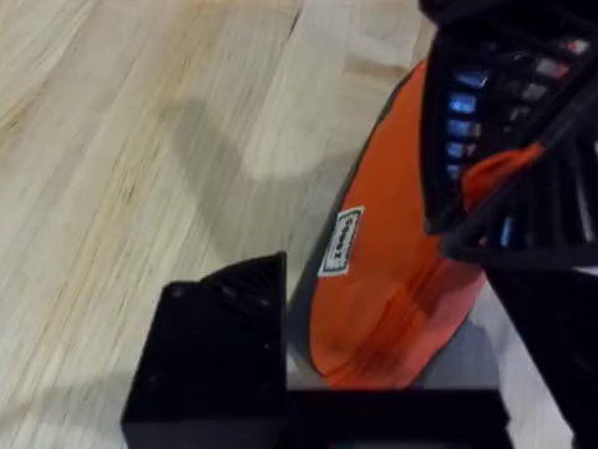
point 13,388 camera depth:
22.0 cm
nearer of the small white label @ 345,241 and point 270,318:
Point 270,318
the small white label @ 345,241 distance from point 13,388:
18.0 cm
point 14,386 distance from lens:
22.0 cm
